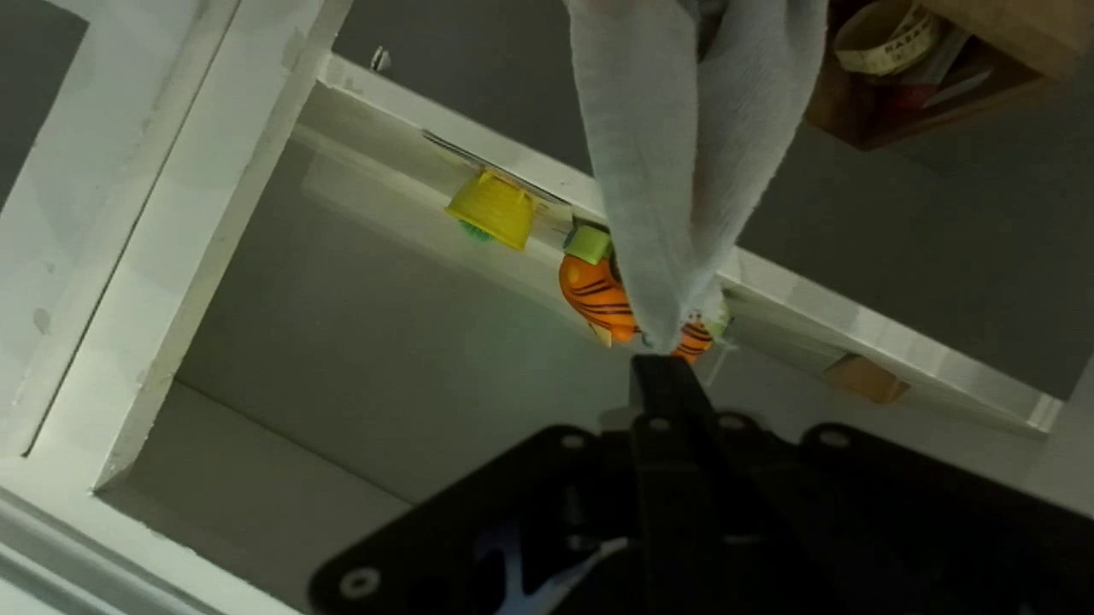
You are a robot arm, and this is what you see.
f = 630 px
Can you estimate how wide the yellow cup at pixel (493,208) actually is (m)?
0.034 m.
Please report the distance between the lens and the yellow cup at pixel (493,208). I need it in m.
0.390 m.
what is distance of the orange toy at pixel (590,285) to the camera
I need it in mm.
391 mm.
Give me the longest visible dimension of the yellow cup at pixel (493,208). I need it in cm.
5.0 cm.
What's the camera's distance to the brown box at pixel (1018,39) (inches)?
12.9 in.
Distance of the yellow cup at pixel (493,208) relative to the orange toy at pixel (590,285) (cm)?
7.7 cm.
